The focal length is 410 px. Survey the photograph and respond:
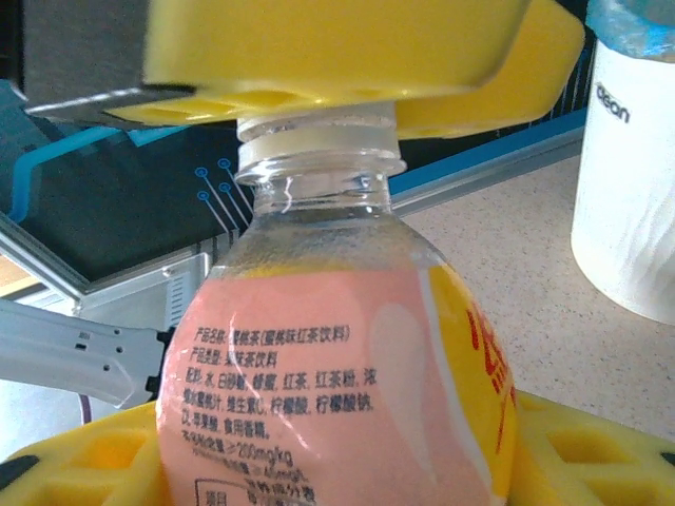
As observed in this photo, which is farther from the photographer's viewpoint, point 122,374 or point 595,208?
point 595,208

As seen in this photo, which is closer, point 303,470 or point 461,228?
point 303,470

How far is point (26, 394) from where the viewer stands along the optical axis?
59.6cm

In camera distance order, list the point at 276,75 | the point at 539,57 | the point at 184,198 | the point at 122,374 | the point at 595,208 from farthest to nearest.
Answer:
the point at 184,198 > the point at 595,208 > the point at 122,374 > the point at 539,57 > the point at 276,75

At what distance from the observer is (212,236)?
0.709 metres

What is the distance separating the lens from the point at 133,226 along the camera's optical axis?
2.150ft

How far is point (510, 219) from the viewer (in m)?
0.567

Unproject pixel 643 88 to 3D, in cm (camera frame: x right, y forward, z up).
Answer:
(21.0, 28.1, 11.7)

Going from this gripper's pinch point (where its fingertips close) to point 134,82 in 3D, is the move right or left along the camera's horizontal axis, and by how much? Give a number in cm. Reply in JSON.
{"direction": "left", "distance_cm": 2.5}

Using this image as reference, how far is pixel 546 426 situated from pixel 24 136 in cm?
65.0

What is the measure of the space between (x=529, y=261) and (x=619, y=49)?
0.946 ft

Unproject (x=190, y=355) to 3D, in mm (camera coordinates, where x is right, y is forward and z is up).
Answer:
(-22, 60, -14)

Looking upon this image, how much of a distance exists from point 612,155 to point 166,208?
585 millimetres

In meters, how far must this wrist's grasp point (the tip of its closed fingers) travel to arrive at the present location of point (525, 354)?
0.417

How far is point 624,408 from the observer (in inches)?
15.48

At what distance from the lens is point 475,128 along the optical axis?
2.98 inches

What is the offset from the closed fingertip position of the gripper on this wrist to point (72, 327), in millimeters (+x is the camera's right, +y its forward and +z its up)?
(-226, 252, -24)

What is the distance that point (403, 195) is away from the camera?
2.230 feet

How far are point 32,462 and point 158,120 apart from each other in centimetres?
5.6

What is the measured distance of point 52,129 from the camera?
0.515 metres

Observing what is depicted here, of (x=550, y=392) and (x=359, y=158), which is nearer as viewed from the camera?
(x=359, y=158)

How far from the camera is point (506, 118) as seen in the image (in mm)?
71

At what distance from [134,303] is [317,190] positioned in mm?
682

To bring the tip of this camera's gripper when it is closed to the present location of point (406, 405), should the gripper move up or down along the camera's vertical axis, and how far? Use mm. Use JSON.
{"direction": "up", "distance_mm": 16}

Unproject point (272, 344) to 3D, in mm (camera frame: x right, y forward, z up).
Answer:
(-9, 54, -11)

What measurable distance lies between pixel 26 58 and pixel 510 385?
0.089 m

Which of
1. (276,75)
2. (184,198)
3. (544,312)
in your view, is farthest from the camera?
(184,198)
